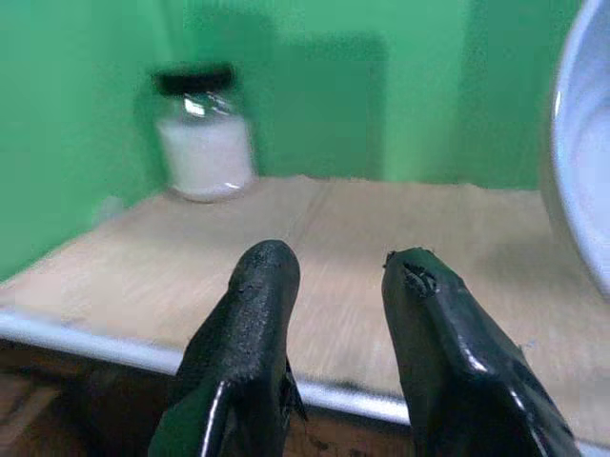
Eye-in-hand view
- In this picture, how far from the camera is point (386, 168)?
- 479 mm
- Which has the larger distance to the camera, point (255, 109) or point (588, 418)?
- point (255, 109)
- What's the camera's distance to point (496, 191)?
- 445 mm
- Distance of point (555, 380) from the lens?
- 233 mm
